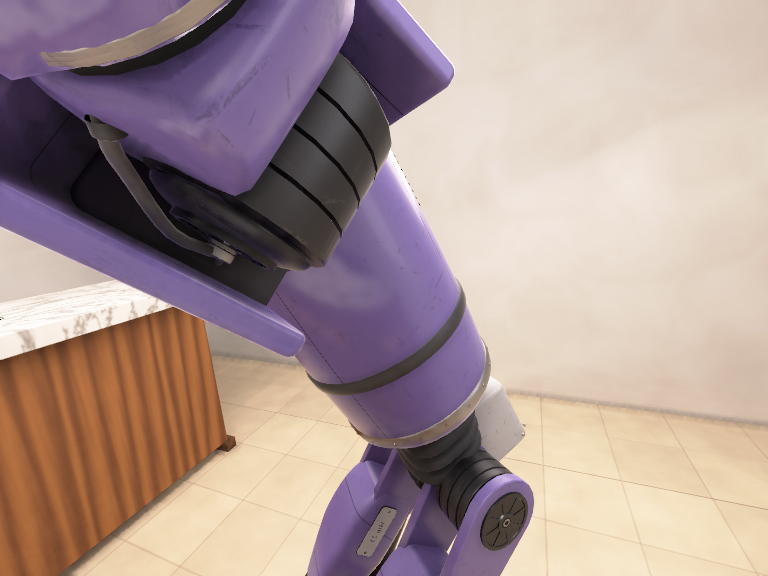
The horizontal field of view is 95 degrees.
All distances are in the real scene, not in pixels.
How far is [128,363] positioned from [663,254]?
245.7cm

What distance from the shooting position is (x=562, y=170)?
1803 mm

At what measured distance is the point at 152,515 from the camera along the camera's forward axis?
1471mm

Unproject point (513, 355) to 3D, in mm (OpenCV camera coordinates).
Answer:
(787, 410, 2127)

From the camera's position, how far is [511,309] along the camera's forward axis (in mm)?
2067

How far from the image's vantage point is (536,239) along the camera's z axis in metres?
1.927

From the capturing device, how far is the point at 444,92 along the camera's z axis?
1.929 meters

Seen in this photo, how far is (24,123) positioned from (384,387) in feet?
1.054

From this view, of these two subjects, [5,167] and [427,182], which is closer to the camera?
[5,167]

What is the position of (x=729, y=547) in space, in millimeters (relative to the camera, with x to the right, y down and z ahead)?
(1155, 867, 1170)

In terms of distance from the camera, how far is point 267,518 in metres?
1.415

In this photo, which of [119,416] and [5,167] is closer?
[5,167]

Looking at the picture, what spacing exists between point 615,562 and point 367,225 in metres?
1.487

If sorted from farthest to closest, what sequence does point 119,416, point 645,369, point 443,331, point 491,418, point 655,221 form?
point 645,369 → point 655,221 → point 119,416 → point 491,418 → point 443,331

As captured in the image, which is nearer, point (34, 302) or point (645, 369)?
point (34, 302)

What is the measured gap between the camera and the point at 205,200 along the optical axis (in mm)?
149

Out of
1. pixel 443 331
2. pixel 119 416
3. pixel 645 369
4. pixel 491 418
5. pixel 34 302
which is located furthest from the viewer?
pixel 645 369

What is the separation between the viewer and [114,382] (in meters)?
1.340

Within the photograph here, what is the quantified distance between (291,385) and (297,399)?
21.7 centimetres

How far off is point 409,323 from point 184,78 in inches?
11.29

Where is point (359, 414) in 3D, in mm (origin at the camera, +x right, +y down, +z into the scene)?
(-28, 146, 405)

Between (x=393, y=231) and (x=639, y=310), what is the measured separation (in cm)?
199.4

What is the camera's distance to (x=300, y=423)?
6.685 feet
